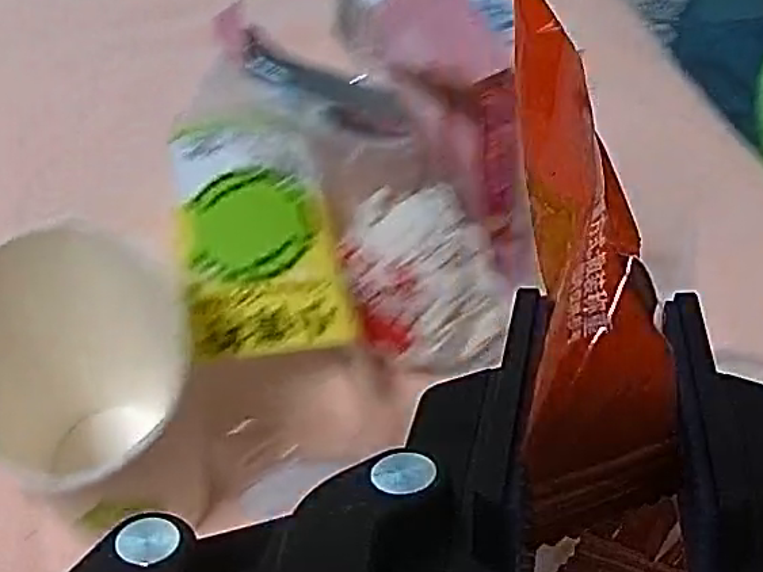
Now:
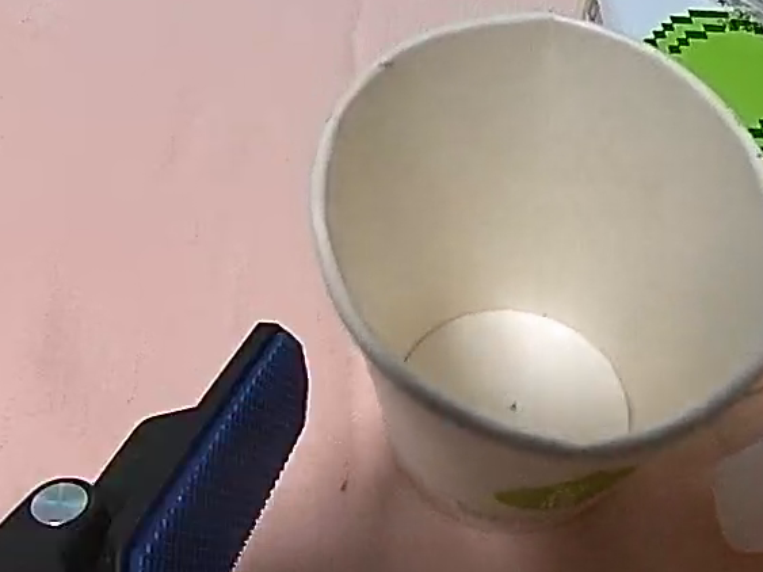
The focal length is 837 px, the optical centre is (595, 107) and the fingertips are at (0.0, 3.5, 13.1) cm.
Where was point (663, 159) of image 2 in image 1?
[147, 303]
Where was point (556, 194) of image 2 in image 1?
[110, 327]
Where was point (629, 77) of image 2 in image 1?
[117, 254]
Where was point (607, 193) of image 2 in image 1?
[134, 324]
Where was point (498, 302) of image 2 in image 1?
[111, 402]
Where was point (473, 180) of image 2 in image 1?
[63, 333]
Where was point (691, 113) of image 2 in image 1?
[148, 275]
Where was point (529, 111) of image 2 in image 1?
[78, 287]
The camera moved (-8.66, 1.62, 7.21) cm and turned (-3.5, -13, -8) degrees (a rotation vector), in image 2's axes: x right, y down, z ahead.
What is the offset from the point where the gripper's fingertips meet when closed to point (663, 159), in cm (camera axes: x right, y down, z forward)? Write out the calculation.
In image 1: (147, 303)
Lens distortion: too large to triangulate
Estimated depth ≈ 14.1 cm
Right of the camera = (x − centre x) × depth / focal length = (663 − 595) × 14.1 / 837 = 1.1 cm
Down from the camera = (y − centre y) × depth / focal length = (159 − 107) × 14.1 / 837 = 0.9 cm
From the fingertips = (right, down, depth) − fingertips = (1.1, 0.9, 14.1) − (0.0, 3.5, 13.1) = (1.1, -2.6, 1.0) cm
If I closed now, would that point be between the fingertips? no
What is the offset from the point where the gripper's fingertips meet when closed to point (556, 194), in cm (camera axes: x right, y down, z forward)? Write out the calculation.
In image 1: (110, 327)
Lens distortion: too large to triangulate
Estimated depth ≈ 15.8 cm
Right of the camera = (x − centre x) × depth / focal length = (556 − 595) × 15.8 / 837 = -0.7 cm
Down from the camera = (y − centre y) × depth / focal length = (194 − 107) × 15.8 / 837 = 1.6 cm
From the fingertips = (right, down, depth) − fingertips = (-0.7, 1.6, 15.8) − (0.0, 3.5, 13.1) = (-0.7, -1.9, 2.7) cm
If I closed now, would that point be between the fingertips? no
